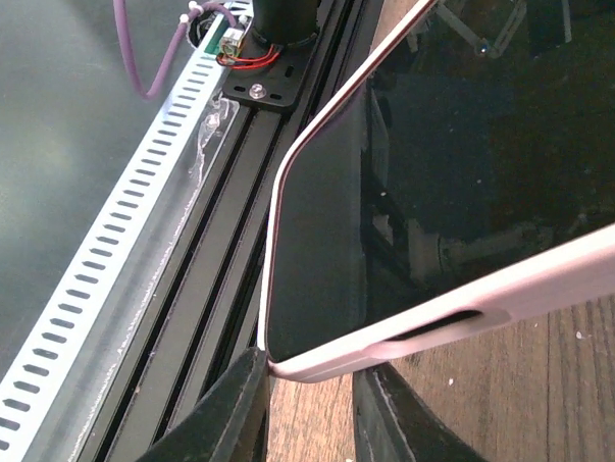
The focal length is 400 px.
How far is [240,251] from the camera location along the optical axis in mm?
306

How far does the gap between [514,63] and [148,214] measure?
29.9 cm

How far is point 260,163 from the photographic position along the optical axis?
0.343m

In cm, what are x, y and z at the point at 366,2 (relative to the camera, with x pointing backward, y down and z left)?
(-45.0, -26.1, -6.7)

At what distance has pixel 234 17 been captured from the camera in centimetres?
42.7

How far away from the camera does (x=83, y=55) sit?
0.396m

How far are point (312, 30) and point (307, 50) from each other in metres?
0.021

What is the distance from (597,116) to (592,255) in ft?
0.062

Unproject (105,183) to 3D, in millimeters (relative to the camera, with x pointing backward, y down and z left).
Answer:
(-328, -40, 168)

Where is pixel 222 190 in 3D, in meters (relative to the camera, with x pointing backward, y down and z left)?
(-0.338, -0.035, 0.072)

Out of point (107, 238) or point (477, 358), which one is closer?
point (477, 358)

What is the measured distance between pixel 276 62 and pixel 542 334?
0.325 m

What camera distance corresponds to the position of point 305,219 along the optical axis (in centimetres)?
10.4

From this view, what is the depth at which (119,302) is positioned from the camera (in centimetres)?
28.4

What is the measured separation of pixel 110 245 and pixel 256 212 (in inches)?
4.51

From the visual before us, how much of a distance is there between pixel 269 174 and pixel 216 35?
185 millimetres

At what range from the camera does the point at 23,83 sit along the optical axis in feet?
1.238

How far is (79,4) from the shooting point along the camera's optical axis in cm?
43.2

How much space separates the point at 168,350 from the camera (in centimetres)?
27.2

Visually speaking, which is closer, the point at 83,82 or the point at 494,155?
the point at 494,155

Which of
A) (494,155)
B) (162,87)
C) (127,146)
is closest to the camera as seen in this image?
(494,155)

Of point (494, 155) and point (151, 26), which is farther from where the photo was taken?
point (151, 26)

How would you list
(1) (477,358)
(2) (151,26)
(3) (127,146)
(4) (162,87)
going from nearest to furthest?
(1) (477,358) < (3) (127,146) < (4) (162,87) < (2) (151,26)
